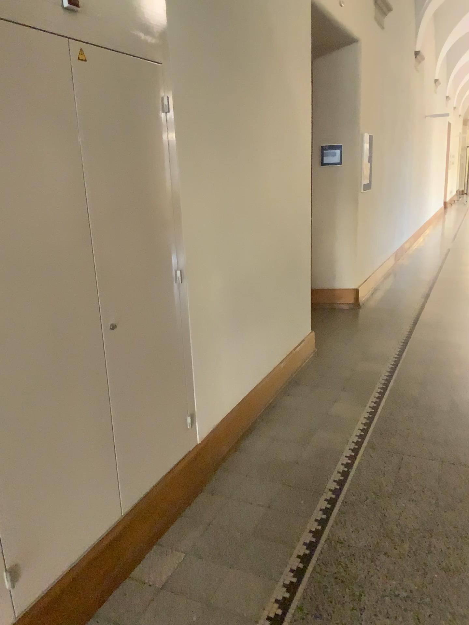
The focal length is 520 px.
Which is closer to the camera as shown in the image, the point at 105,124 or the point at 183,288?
the point at 105,124

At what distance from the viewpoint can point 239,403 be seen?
3.05 meters

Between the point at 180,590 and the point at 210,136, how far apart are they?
6.48 feet

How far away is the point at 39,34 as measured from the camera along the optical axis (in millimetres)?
1507

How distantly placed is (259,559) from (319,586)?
0.85ft

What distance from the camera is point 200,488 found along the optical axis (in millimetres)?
2551

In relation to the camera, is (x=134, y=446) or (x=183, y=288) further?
(x=183, y=288)

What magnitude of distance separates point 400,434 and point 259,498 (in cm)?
102

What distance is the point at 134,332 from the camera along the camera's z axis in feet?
6.66

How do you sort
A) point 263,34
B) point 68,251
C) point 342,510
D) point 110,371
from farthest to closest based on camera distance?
point 263,34 > point 342,510 > point 110,371 > point 68,251

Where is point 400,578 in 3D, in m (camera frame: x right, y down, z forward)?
(0.63, 1.03, 1.96)

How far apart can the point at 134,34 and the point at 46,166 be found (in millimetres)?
697

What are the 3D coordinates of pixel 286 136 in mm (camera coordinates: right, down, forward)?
(338, -1091, 3348)

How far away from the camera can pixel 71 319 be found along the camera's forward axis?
1715mm

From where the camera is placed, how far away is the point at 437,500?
2393mm

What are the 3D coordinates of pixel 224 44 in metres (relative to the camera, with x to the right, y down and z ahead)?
(-0.04, -1.29, 2.55)

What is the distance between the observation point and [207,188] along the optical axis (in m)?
2.54

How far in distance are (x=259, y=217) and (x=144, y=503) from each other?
1.75 metres

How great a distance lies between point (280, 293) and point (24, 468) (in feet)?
7.36

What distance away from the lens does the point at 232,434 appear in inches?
115

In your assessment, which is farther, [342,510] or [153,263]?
[342,510]

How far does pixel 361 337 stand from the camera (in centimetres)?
471

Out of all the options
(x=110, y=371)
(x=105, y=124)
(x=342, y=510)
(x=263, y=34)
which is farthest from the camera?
(x=263, y=34)
